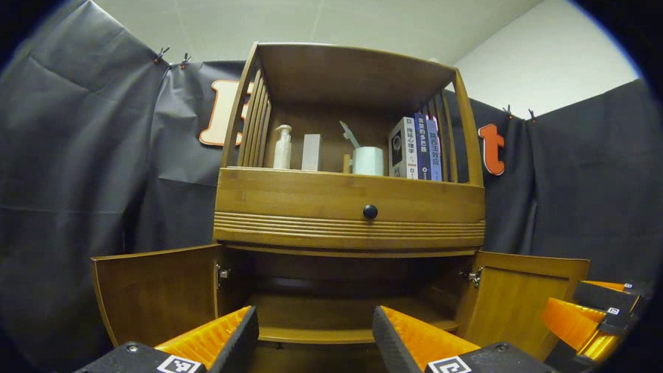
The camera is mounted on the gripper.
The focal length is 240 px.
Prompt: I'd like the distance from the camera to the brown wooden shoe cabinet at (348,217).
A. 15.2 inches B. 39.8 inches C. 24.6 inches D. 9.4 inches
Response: A

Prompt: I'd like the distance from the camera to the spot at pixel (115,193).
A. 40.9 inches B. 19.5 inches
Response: B

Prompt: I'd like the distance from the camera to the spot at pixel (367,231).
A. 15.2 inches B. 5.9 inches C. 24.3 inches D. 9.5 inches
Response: A

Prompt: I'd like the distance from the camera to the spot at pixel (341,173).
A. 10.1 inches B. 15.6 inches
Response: B

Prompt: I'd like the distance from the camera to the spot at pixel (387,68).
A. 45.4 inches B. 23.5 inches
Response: B

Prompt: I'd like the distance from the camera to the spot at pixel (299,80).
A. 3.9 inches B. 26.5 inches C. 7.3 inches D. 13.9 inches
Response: B

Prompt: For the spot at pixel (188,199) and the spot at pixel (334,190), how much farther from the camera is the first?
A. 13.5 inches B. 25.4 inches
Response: A

